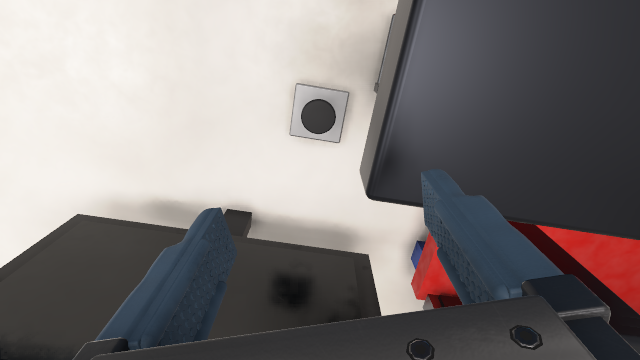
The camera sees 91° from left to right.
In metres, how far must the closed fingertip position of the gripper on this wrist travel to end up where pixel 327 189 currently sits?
0.575

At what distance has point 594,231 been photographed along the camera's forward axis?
21.9 centimetres

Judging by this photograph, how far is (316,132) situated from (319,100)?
6.4 cm

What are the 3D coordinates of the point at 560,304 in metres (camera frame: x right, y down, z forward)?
(0.051, 0.026, 0.067)

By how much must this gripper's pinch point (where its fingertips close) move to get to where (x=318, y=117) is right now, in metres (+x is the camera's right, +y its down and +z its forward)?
(-0.005, -0.141, 0.471)

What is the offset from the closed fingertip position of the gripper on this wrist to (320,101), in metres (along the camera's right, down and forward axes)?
(-0.001, -0.170, 0.458)

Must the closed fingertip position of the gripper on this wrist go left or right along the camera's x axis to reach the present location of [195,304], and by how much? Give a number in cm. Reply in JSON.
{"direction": "left", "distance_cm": 4.7}

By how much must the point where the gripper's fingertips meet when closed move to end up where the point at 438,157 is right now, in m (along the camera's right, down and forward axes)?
(0.073, -0.031, 0.044)

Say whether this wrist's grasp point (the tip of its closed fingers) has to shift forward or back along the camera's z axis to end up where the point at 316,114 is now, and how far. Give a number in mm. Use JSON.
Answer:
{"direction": "forward", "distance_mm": 469}

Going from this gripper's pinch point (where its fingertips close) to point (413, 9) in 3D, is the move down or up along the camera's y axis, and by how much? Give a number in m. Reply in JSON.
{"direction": "up", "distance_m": 0.107}

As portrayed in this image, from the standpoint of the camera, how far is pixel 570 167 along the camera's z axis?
0.653ft

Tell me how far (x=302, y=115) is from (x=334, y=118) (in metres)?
0.064

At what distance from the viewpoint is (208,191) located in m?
0.732

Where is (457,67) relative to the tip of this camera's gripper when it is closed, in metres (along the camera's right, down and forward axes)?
(0.075, -0.080, 0.023)

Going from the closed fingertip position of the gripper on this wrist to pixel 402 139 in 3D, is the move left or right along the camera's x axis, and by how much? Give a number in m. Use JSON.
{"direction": "right", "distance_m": 0.049}

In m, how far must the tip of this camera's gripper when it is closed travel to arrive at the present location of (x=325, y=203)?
0.591

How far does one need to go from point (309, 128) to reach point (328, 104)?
61 millimetres

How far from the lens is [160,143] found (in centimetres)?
68.6

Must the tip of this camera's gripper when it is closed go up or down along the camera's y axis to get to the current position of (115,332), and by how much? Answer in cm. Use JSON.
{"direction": "down", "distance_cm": 2.5}

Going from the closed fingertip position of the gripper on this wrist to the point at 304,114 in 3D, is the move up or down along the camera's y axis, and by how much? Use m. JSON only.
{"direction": "up", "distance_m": 0.147}
